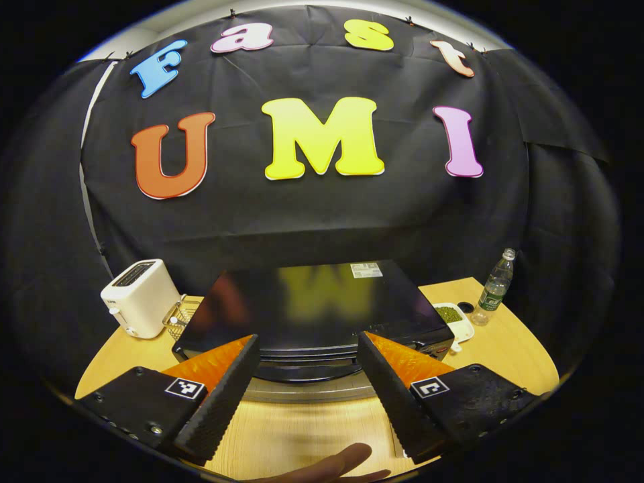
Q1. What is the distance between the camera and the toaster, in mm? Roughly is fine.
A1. Depth: 320 mm.

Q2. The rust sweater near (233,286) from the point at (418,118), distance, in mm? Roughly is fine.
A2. I'd need a view that shows the rust sweater, and this one doesn't.

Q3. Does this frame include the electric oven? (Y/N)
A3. Y

